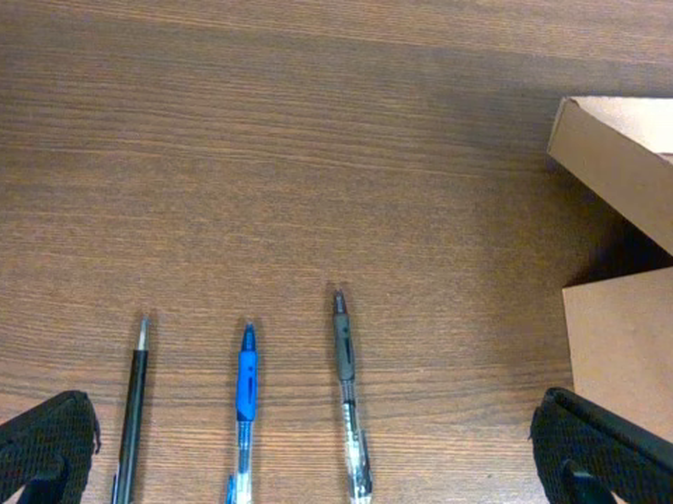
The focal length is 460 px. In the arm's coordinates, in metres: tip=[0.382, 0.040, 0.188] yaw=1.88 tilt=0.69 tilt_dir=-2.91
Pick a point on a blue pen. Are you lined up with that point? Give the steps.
Blue pen: pixel (246, 389)
Going straight down, the gripper lands at: (297, 377)
Gap right in the image ≈ -0.031 m
Gap up in the image ≈ -0.007 m
Image right, in the arm's axes = (cos(yaw), sin(yaw)) = (cos(1.88), sin(1.88)) = (-0.304, 0.953)
Image up, in the arm's axes = (-sin(yaw), cos(yaw)) = (-0.953, -0.304)
Move = gap right × image right + gap up × image up = -0.031 × (-0.304, 0.953) + (-0.007) × (-0.953, -0.304) = (0.016, -0.027) m
Goal = tip + move = (0.382, 0.040) + (0.016, -0.027) = (0.398, 0.013) m
Distance to move = √(0.016² + (-0.027)²) = 0.031 m
Lined up (within 0.02 m)? 0.031 ≥ 0.02, so no
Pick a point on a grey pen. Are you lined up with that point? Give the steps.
Grey pen: pixel (355, 434)
Going straight down, the gripper lands at: (297, 377)
Gap right in the image ≈ 0.036 m
Gap up in the image ≈ -0.034 m
Image right, in the arm's axes = (cos(yaw), sin(yaw)) = (cos(1.88), sin(1.88)) = (-0.304, 0.953)
Image up, in the arm's axes = (-sin(yaw), cos(yaw)) = (-0.953, -0.304)
Move = gap right × image right + gap up × image up = 0.036 × (-0.304, 0.953) + (-0.034) × (-0.953, -0.304) = (0.021, 0.045) m
Goal = tip + move = (0.382, 0.040) + (0.021, 0.045) = (0.403, 0.085) m
Distance to move = √(0.021² + 0.045²) = 0.050 m
Lined up (within 0.02 m)? 0.050 ≥ 0.02, so no
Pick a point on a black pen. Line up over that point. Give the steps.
Black pen: pixel (128, 455)
Going straight down, the gripper lands at: (297, 377)
Gap right in the image ≈ -0.097 m
Gap up in the image ≈ -0.045 m
Image right, in the arm's axes = (cos(yaw), sin(yaw)) = (cos(1.88), sin(1.88)) = (-0.304, 0.953)
Image up, in the arm's axes = (-sin(yaw), cos(yaw)) = (-0.953, -0.304)
Move = gap right × image right + gap up × image up = -0.097 × (-0.304, 0.953) + (-0.045) × (-0.953, -0.304) = (0.072, -0.079) m
Goal = tip + move = (0.382, 0.040) + (0.072, -0.079) = (0.454, -0.039) m
Distance to move = √(0.072² + (-0.079)²) = 0.107 m
Already lined up (within 0.02 m)? 0.107 ≥ 0.02, so no
